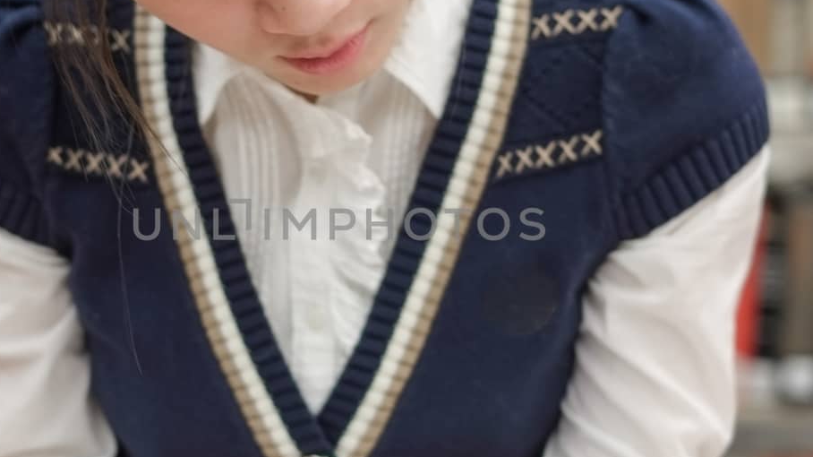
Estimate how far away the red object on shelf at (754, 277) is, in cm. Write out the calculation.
Edges: (763, 210), (751, 360)
True size ~ 21.8 cm
Size in the image = sqrt((763 - 751)**2 + (360 - 210)**2) = 150 px
Focal length ~ 1370 px
Distance = focal length * true size / size in the image = 1370 * 21.8 / 150 = 199.1 cm
